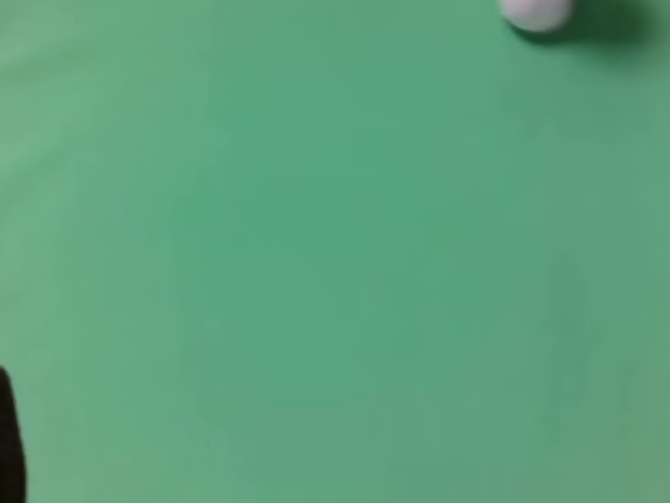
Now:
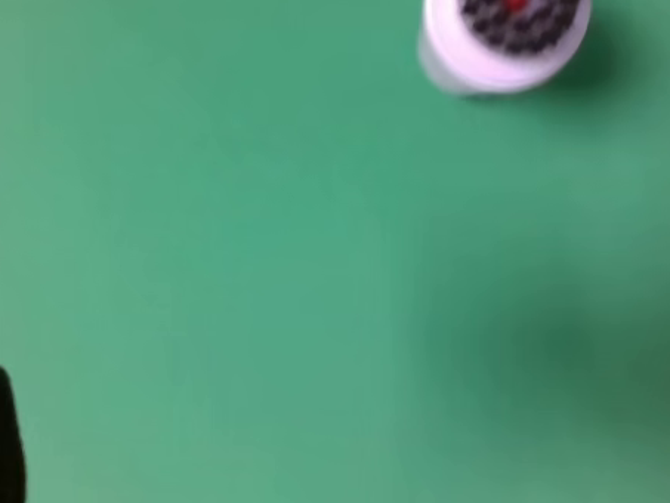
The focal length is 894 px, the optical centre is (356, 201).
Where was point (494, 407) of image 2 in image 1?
[560, 284]
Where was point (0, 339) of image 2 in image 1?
[168, 211]
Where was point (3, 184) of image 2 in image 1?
[190, 96]
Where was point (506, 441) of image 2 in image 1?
[570, 313]
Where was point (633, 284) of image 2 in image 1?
[669, 187]
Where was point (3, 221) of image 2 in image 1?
[185, 122]
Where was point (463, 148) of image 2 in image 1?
[533, 82]
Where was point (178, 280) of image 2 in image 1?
[311, 171]
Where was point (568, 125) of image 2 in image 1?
[612, 68]
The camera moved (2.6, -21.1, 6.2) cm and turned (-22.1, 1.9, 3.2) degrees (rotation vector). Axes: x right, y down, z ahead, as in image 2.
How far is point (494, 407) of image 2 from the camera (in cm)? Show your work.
In image 1: (560, 284)
Lens distortion: small
Corrected for the turn = (560, 284) rotated by (22.1, -1.9, -3.2) degrees = (531, -79)
Disparity in y = -79 - 407 = -486 px
Pixels from centre = -79 - 201 = -280 px
Depth = (focal length · move down - pixels from centre · move ahead) / disparity = (894 · (-21.1) - (-280) · 6.2) / (-486) = (-18863.4 - (-1736)) / (-486) = -17127.4 / (-486) = 35.2 cm
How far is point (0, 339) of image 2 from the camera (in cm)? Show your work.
In image 1: (168, 211)
Lens distortion: small
Corrected for the turn = (168, 211) rotated by (22.1, -1.9, -3.2) degrees = (112, -139)
Disparity in y = -139 - 339 = -478 px
Pixels from centre = -139 - 201 = -340 px
Depth = (focal length · move down - pixels from centre · move ahead) / disparity = (894 · (-21.1) - (-340) · 6.2) / (-478) = (-18863.4 - (-2108)) / (-478) = -16755.4 / (-478) = 35.1 cm
